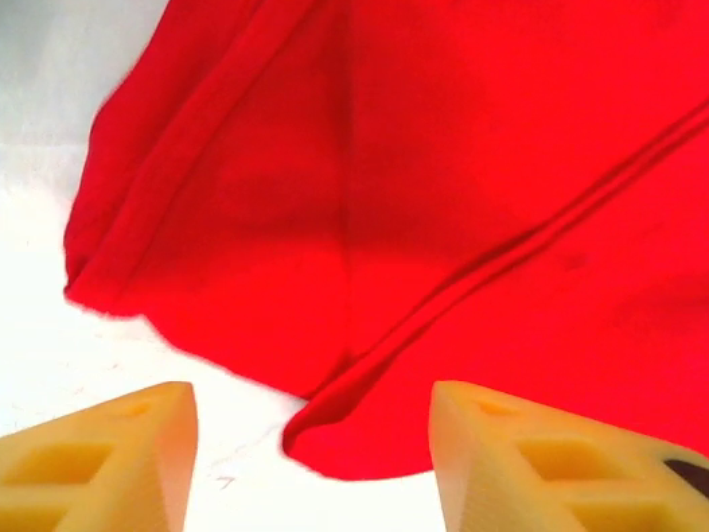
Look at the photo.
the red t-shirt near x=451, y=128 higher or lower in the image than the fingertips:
Higher.
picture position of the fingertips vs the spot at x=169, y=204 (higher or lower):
Lower.
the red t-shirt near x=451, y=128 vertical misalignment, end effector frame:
Up by 3 cm.
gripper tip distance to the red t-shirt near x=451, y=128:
8 cm.
